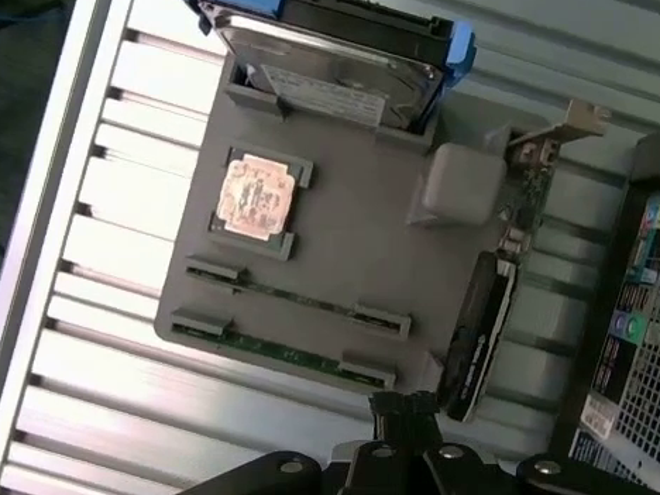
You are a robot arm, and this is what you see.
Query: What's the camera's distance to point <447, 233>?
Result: I'd estimate 358 millimetres.
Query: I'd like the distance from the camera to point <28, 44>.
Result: Depth: 1233 millimetres.
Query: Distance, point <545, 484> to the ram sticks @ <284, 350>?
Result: Just about 271 millimetres.
